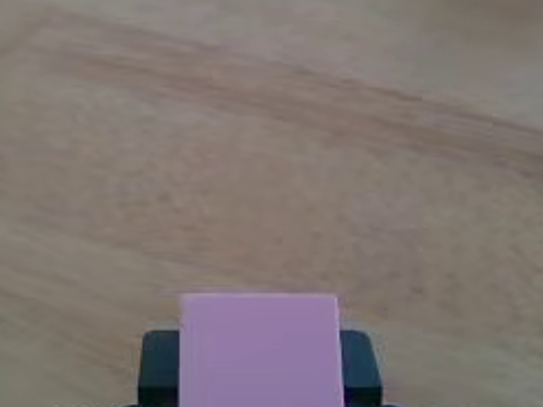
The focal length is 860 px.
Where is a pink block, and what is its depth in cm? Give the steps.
Position in the image: (259, 353)
Opposite edges: (180, 376), (340, 376)
Apparent size = 340 - 180 = 160 px
Physical size ≈ 2.8 cm
Depth = focal length * physical size / apparent size = 860 * 2.8 / 160 = 15.1 cm
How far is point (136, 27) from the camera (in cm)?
24.3
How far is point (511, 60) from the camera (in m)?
0.23
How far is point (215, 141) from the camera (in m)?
0.23
